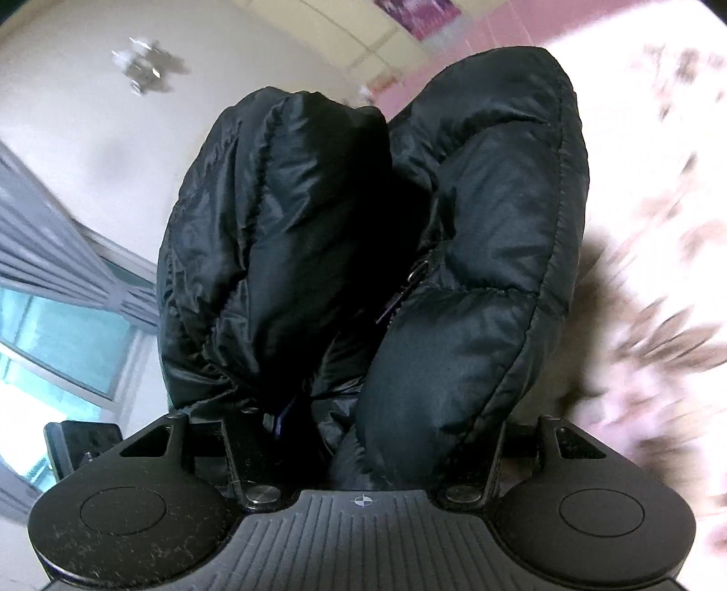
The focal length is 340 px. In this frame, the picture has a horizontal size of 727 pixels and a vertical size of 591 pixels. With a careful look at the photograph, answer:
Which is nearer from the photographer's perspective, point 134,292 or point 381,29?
point 134,292

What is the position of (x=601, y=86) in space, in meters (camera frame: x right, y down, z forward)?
(0.280, -0.281, 0.264)

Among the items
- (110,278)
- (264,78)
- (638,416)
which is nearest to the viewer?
(638,416)

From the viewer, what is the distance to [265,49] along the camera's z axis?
1.451 m

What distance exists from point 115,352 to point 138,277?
288 mm

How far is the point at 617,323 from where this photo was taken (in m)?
0.185

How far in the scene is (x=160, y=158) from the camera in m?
1.108

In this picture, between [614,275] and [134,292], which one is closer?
[614,275]

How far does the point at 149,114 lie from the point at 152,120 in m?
0.039

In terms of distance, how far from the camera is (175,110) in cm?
114.1

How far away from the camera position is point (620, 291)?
7.50 inches

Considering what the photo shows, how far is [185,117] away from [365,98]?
36.77 inches

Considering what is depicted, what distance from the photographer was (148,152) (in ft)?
3.529

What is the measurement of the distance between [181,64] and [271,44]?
1.986 feet

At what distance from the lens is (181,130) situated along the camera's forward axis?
1.159 metres

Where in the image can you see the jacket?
(373, 255)

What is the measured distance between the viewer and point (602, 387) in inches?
6.98

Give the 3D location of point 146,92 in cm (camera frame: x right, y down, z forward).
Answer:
(-101.4, -103.9, 104.8)
